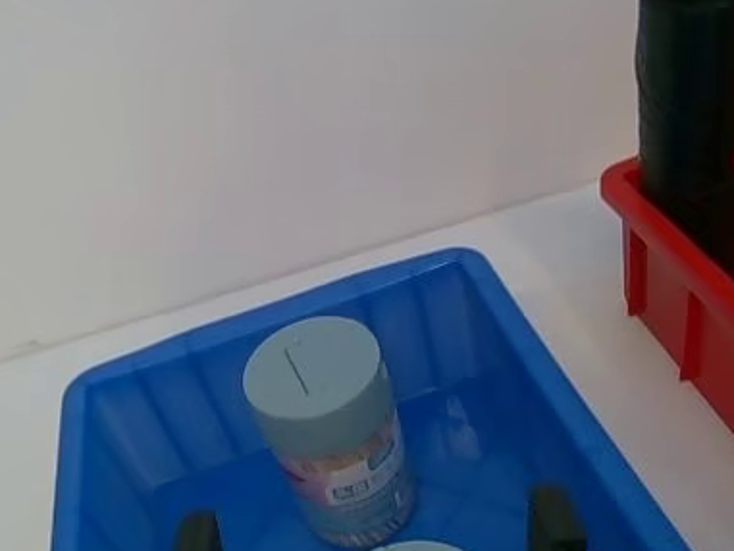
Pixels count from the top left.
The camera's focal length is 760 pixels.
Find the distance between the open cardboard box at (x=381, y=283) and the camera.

no open cardboard box in this image

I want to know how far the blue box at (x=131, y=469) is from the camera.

30.3 centimetres

